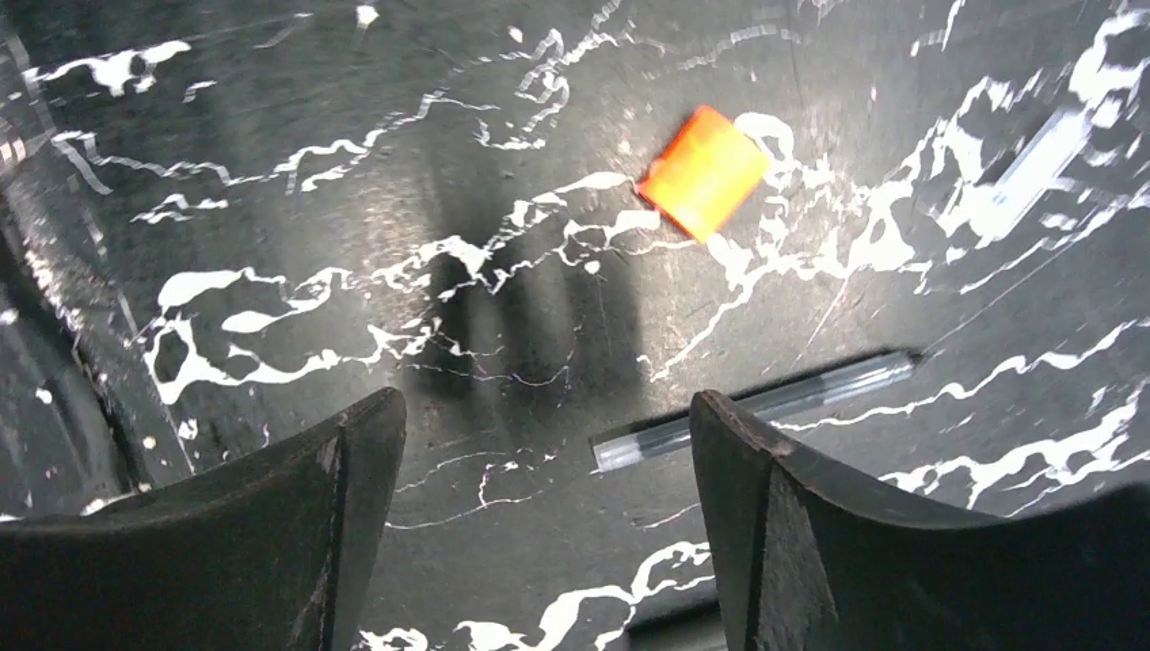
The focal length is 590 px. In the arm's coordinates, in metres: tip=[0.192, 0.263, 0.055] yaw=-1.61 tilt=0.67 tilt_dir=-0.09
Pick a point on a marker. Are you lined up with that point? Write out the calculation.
Marker: pixel (884, 369)
Where the gripper would land if lowered vertically: (544, 357)
Offset right in the image ≈ 0.114 m
Offset up in the image ≈ -0.005 m
Image right, in the arm's axes = (cos(yaw), sin(yaw)) = (cos(-1.61), sin(-1.61)) = (-0.039, -0.999)
Image up, in the arm's axes = (-sin(yaw), cos(yaw)) = (0.999, -0.039)
Move = offset right × image right + offset up × image up = 0.114 × (-0.039, -0.999) + (-0.005) × (0.999, -0.039) = (-0.009, -0.114) m
Goal = tip + move = (0.192, 0.263) + (-0.009, -0.114) = (0.183, 0.149) m
Distance to move = √((-0.009)² + (-0.114)²) = 0.114 m
Lined up (within 0.02 m)? 0.114 ≥ 0.02, so no
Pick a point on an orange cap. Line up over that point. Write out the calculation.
Orange cap: pixel (704, 175)
Where the gripper would land if lowered vertically: (544, 357)
Offset right in the image ≈ 0.047 m
Offset up in the image ≈ 0.057 m
Image right, in the arm's axes = (cos(yaw), sin(yaw)) = (cos(-1.61), sin(-1.61)) = (-0.039, -0.999)
Image up, in the arm's axes = (-sin(yaw), cos(yaw)) = (0.999, -0.039)
Move = offset right × image right + offset up × image up = 0.047 × (-0.039, -0.999) + 0.057 × (0.999, -0.039) = (0.055, -0.049) m
Goal = tip + move = (0.192, 0.263) + (0.055, -0.049) = (0.247, 0.214) m
Distance to move = √(0.055² + (-0.049)²) = 0.074 m
Lined up to begin with (within 0.02 m)? 0.074 ≥ 0.02, so no
